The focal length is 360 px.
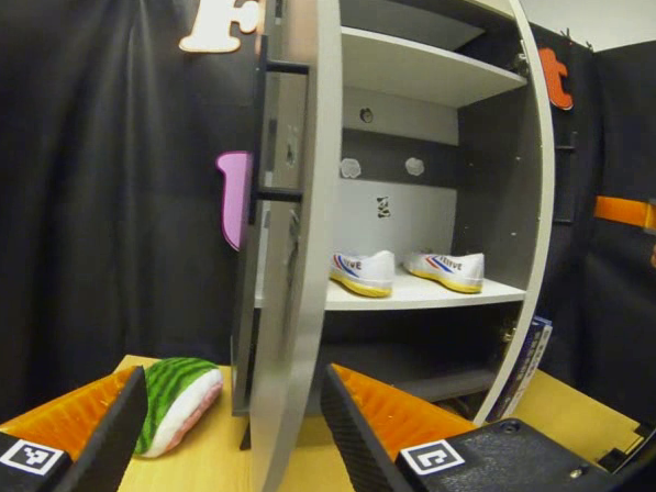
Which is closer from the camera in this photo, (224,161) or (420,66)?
(420,66)

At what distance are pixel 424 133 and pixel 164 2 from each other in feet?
3.15

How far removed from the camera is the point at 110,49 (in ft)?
2.42

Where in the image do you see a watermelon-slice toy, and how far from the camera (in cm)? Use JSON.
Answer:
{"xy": [178, 388], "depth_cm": 48.5}

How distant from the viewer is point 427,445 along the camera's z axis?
0.08 meters

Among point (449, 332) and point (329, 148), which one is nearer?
point (329, 148)

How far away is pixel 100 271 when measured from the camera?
2.734 feet

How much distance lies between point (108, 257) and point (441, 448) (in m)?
1.02

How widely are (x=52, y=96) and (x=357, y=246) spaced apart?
32.23 inches

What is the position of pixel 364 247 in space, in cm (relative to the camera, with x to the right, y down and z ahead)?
(8.9, 0.5, 85.1)

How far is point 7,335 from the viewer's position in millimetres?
434

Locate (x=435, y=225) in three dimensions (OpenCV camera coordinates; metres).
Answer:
(0.286, -0.054, 0.892)

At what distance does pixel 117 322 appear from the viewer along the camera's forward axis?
0.91 m

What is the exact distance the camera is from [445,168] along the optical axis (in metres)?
0.87

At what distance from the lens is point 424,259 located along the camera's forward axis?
695mm

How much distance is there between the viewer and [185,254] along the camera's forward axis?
937 mm

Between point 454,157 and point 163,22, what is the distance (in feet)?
3.30

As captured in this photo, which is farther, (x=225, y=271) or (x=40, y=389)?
(x=225, y=271)
